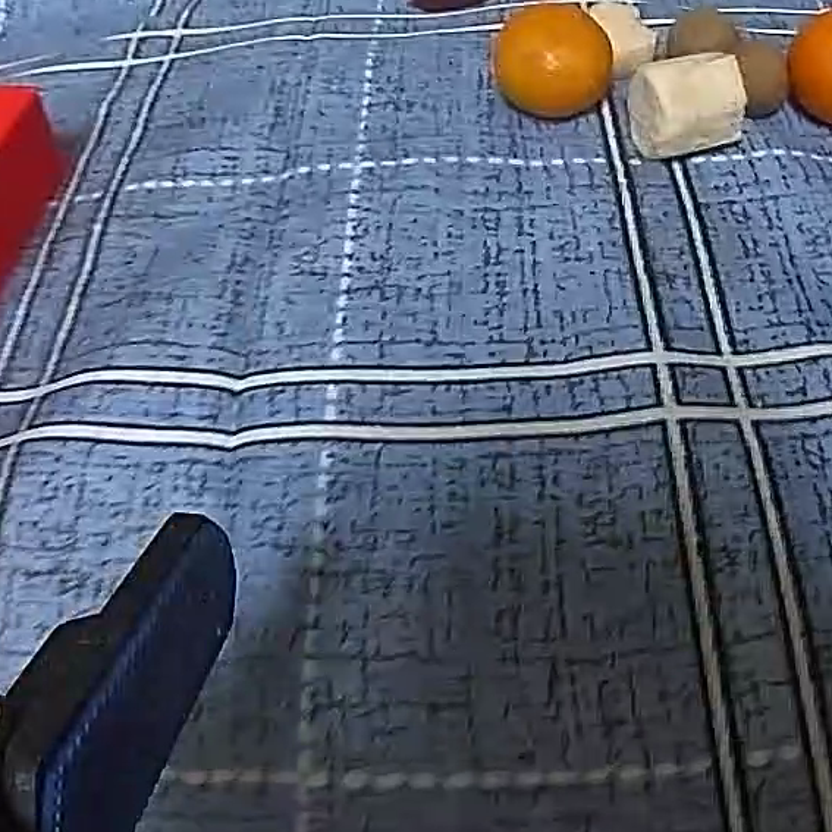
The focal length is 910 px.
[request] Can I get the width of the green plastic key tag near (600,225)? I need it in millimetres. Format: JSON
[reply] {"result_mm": null}
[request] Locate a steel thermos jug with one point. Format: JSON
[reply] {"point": null}
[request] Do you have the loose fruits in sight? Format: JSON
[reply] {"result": true}
